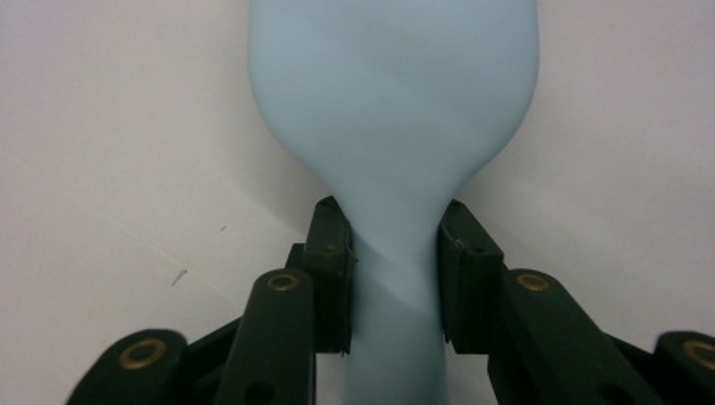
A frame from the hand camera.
From the viewpoint of this shot, is point (321, 324) under 2 in away?
A. No B. Yes
-> A.
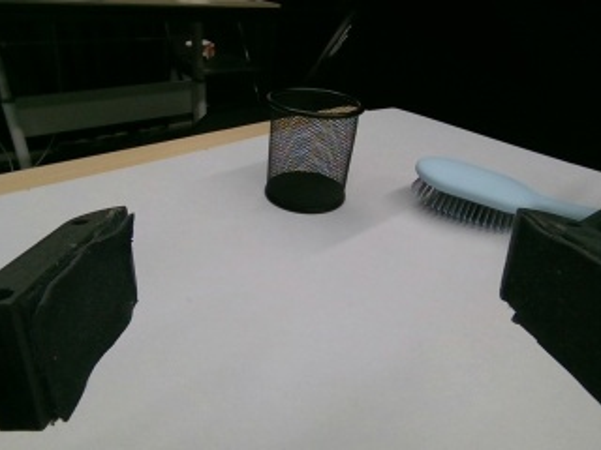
From the viewpoint of this shot, is point (494, 239) under 29 in away?
A. Yes B. No
-> A.
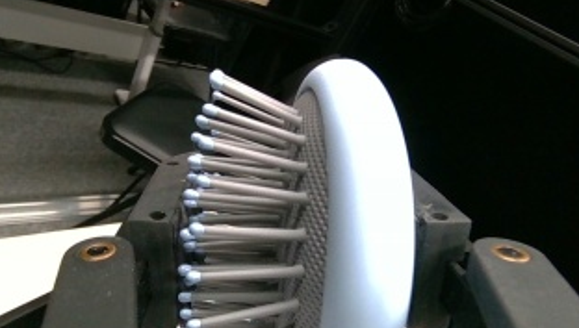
From the viewpoint of this shot, is point (62, 34) under 82 in away?
A. No B. Yes
-> B.
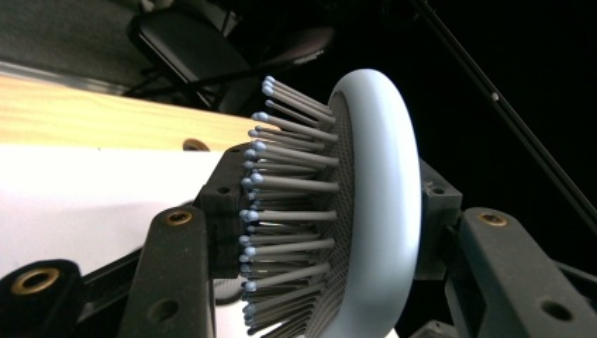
From the viewpoint of this shot, is point (293, 97) under 2 in away?
A. No B. Yes
-> A.
